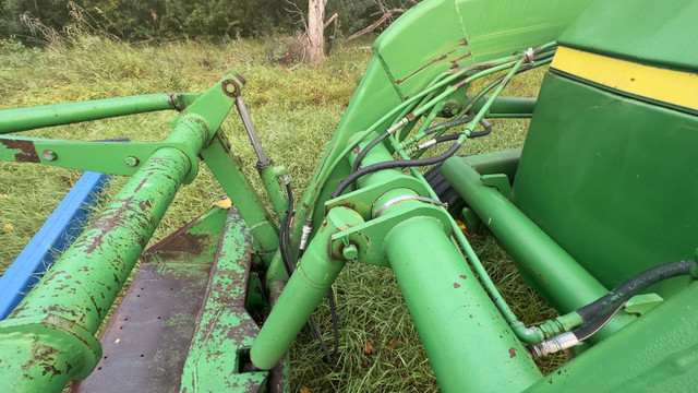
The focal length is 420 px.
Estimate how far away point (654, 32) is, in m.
0.877
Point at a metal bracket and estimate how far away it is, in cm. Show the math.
Pixel: (373, 193)
Edges: (325, 209), (421, 182)
Size in the image = √((421 - 325)² + (209 - 182)²) = 100 px
Real size ≈ 20.3 cm
Distance from the camera = focal length × real size / size in the image = 420 × 20.3 / 100 = 85.3 cm
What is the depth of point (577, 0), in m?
1.198
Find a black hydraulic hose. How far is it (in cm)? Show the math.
Pixel: (290, 266)
Edges: (286, 186), (325, 360)
Size in the image = √((325 - 286)² + (360 - 186)²) = 178 px
Real size ≈ 52.5 cm
Distance from the camera = focal length × real size / size in the image = 420 × 52.5 / 178 = 123.9 cm
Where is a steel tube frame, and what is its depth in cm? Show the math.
Pixel: (527, 241)
Edges: (450, 158), (612, 333)
Size in the image = √((612 - 450)² + (333 - 158)²) = 238 px
Real size ≈ 63.5 cm
Distance from the camera = focal length × real size / size in the image = 420 × 63.5 / 238 = 112.1 cm
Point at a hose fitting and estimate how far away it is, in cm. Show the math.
Pixel: (553, 345)
Edges: (530, 352), (576, 337)
Size in the image = √((576 - 530)² + (352 - 337)²) = 48 px
Real size ≈ 7.4 cm
Distance from the camera = focal length × real size / size in the image = 420 × 7.4 / 48 = 64.8 cm
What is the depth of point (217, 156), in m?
1.201
